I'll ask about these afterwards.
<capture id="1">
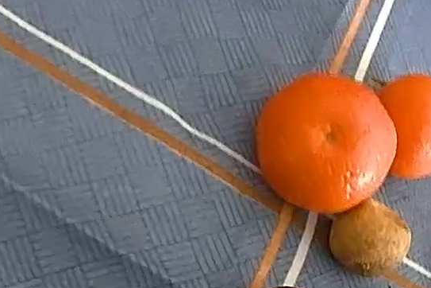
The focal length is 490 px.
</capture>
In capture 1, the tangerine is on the right.
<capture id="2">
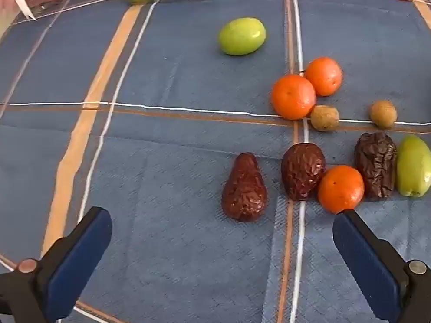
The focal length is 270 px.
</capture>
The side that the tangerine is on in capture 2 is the right.
